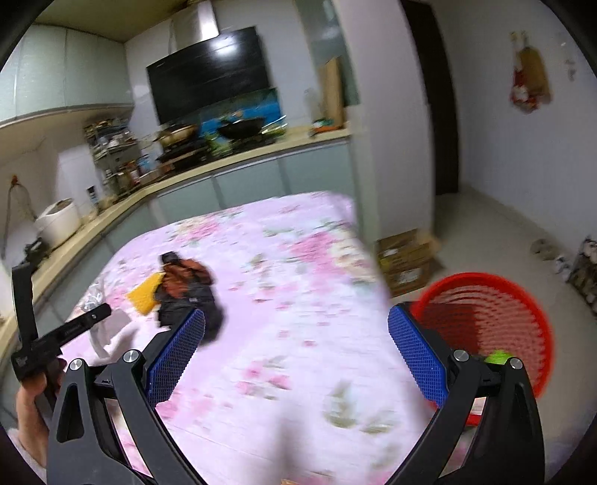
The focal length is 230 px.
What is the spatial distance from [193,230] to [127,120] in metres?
1.596

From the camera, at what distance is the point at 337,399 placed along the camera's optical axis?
0.508ft

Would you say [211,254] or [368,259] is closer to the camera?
[368,259]

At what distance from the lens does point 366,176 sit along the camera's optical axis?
40.27 inches

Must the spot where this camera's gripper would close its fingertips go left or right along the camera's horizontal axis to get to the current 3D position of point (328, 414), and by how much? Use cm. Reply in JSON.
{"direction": "right", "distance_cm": 2.4}

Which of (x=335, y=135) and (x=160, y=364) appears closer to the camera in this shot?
(x=160, y=364)

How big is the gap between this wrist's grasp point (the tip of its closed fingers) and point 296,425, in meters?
0.107

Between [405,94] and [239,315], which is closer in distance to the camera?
[239,315]

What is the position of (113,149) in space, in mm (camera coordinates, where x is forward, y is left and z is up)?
(1065, 1211, 634)

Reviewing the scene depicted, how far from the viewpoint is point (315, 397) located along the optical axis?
161 mm

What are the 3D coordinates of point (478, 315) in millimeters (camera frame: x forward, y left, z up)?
(249, -271, -105)

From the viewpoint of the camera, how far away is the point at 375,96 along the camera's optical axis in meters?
0.751

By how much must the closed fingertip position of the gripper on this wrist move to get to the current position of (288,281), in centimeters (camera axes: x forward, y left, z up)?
(17.0, 1.2, -1.1)

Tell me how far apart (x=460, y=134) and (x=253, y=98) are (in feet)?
6.325

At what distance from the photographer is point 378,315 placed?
22.3 centimetres

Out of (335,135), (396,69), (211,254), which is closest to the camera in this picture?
(211,254)

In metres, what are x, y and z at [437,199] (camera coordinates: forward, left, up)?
(1.853, -1.332, 0.426)

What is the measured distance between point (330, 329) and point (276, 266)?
139 mm

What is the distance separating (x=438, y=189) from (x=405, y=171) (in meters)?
1.378

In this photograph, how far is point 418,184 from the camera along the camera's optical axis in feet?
3.130

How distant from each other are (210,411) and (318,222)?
0.358 metres

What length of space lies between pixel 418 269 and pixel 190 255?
39.19 inches

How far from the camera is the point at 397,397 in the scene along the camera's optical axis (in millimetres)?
142

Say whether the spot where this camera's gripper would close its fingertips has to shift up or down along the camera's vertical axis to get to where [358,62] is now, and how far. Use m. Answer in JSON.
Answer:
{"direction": "up", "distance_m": 0.761}

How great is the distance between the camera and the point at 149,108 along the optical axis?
1263 millimetres

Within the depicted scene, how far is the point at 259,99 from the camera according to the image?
4.560 feet

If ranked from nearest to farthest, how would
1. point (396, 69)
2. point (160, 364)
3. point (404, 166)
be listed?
point (160, 364) → point (396, 69) → point (404, 166)
